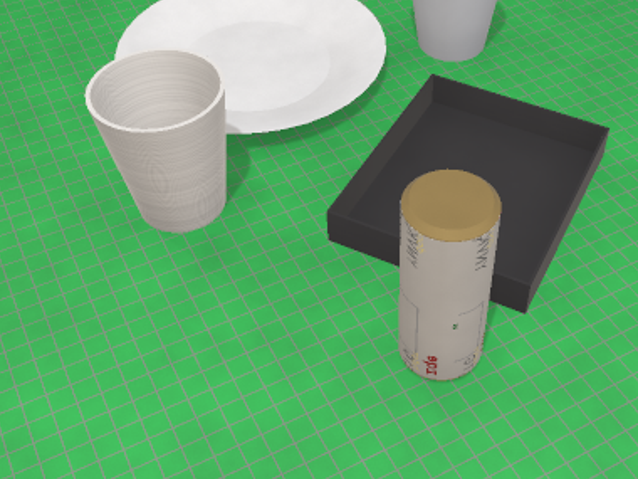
**camera to the tray at 486,147 distance pls**
About 678mm

**camera to the spot at 553,173 distance pls**
About 654mm

**camera to the cup at 168,157 distance pls**
About 574mm

**camera to the spot at 180,130 distance pls**
About 558mm

**camera to the spot at 544,51 distance pls**
About 765mm

